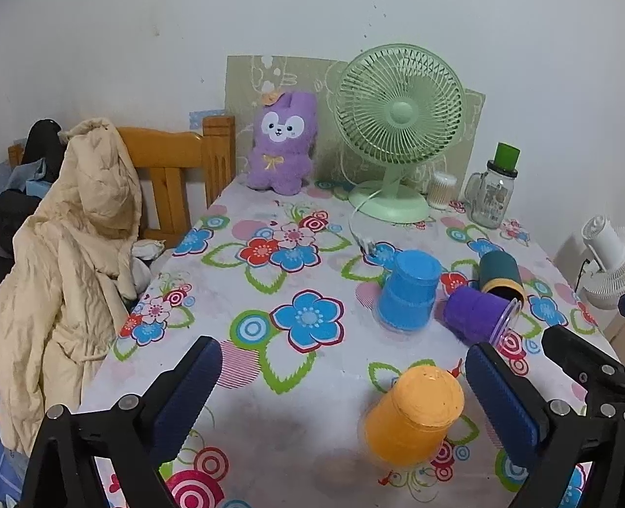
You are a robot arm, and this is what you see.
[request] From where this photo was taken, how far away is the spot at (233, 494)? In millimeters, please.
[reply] About 176 mm
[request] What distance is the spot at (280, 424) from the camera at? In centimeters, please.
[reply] About 23.6 cm
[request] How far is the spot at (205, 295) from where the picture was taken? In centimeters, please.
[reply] About 36.1 cm
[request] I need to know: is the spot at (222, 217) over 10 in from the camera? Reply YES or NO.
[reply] YES
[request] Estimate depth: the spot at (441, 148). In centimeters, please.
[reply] About 45.8 cm
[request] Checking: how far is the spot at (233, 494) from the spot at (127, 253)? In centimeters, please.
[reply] About 59.8 cm
